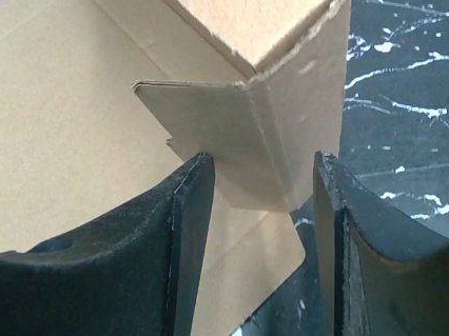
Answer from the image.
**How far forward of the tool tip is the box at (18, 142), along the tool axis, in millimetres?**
about 61 millimetres

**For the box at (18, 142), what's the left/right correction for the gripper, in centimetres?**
left 13.3 centimetres

